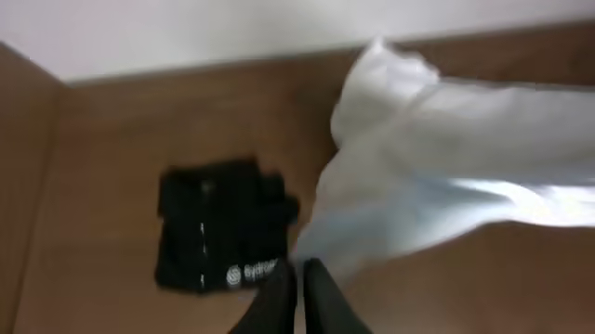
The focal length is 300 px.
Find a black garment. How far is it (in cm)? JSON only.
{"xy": [228, 210], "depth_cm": 50.4}
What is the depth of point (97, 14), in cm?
50.6
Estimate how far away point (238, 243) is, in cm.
48.9
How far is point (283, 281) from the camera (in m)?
0.07
